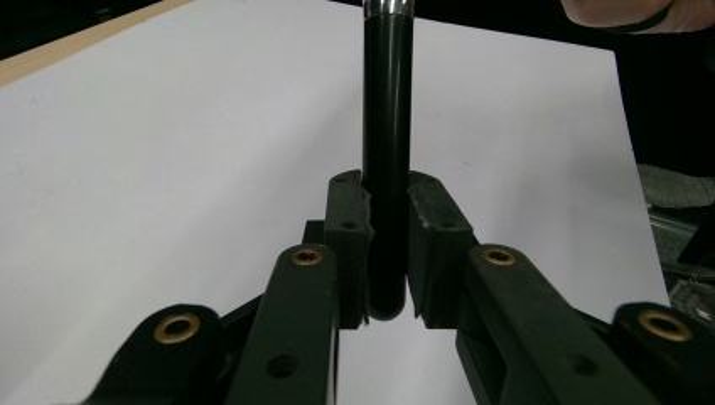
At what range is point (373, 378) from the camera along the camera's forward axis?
0.519 feet

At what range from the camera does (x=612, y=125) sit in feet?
1.052

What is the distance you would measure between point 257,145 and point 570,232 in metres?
0.220

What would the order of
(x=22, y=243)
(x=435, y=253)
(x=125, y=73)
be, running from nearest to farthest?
(x=435, y=253) < (x=22, y=243) < (x=125, y=73)

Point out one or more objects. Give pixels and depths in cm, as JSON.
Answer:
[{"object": "black handle", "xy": [387, 127], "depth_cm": 9.0}]

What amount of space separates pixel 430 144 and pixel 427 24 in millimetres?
264

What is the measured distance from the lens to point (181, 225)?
0.695ft

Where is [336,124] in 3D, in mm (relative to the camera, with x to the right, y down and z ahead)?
(-17, -64, 296)

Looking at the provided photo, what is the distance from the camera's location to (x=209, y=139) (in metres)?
0.271

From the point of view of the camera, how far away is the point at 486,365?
0.227 ft

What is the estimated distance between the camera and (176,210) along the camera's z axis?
22.0 centimetres

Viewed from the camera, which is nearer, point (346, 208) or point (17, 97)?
point (346, 208)

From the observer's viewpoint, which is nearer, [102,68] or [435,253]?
[435,253]

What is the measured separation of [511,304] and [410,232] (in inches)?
1.51

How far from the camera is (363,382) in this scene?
0.515 feet

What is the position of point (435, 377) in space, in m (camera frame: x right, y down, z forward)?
(0.034, 0.077, 0.160)

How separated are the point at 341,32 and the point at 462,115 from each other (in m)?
0.201

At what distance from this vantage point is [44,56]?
38.6 cm
